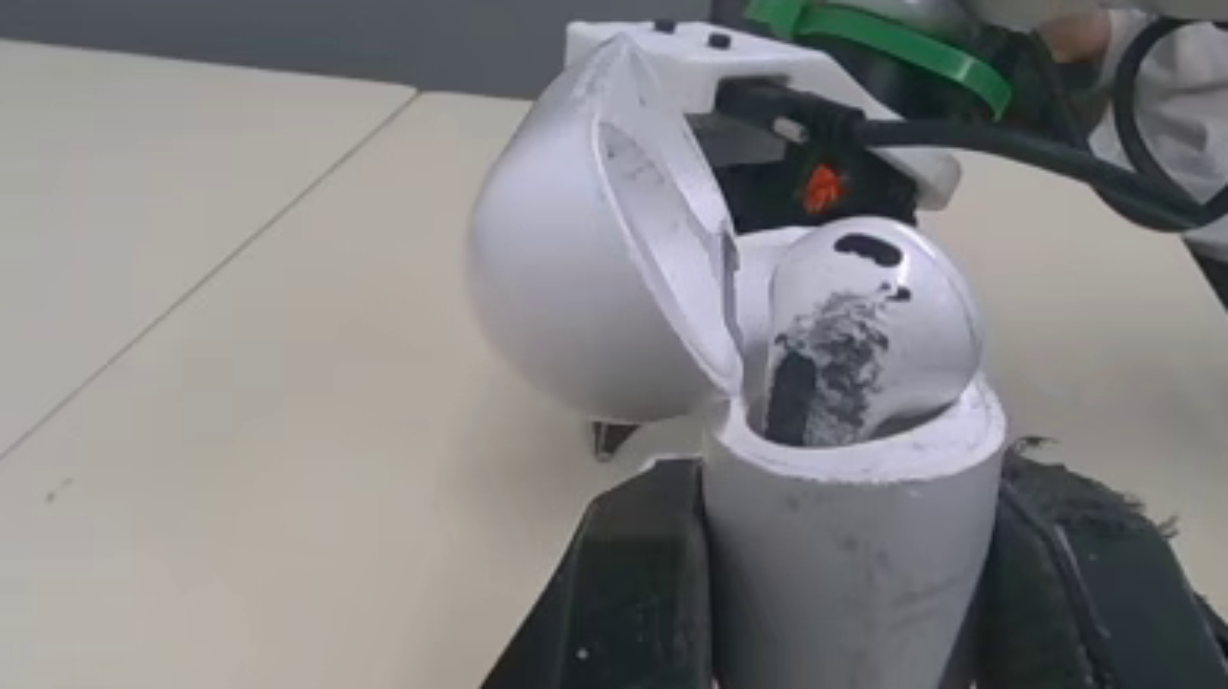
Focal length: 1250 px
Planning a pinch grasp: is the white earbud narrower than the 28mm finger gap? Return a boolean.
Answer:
true
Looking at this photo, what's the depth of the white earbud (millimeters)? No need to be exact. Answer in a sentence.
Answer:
The white earbud sits about 79mm away.
